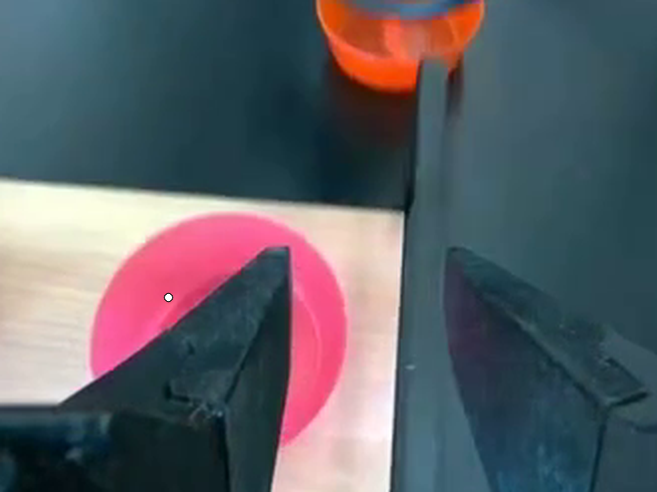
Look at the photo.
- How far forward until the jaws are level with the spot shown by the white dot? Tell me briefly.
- The spot shown by the white dot: 180 mm.
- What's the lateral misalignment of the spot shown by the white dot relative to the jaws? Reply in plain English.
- Roughly 81 mm left for the spot shown by the white dot.
